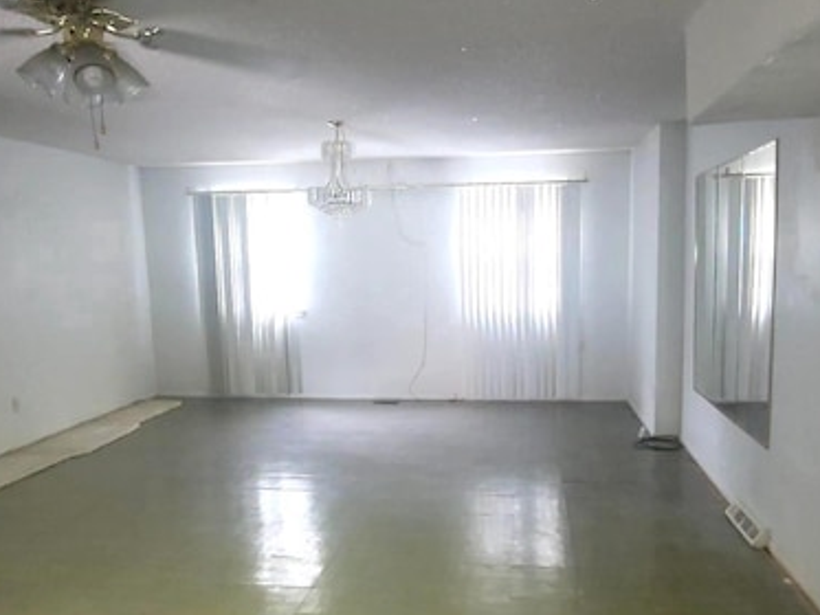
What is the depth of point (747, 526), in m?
3.362
